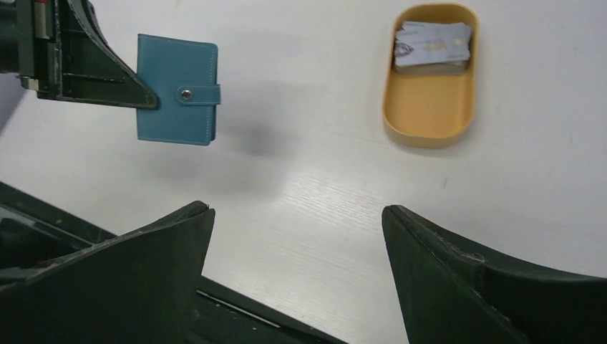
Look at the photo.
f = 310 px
Operator: L/R offset to the wallet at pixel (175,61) from the tips (inches)? Use a full sentence.
Robot: The lateral move that lines the hand up with the wallet is 4.9 inches left.
Operator: Measure how far the orange tray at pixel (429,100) is from the gripper's fingertips. (Unit: inches) Use a full sentence.
Robot: Measured from the fingertips, the orange tray is 12.7 inches away.
Operator: How far ahead, along the approach direction, is the wallet from the gripper fingers (inches)? Use a full sentence.
Robot: Depth-wise, along the approach, the wallet lies in front of the fingers by 7.8 inches.
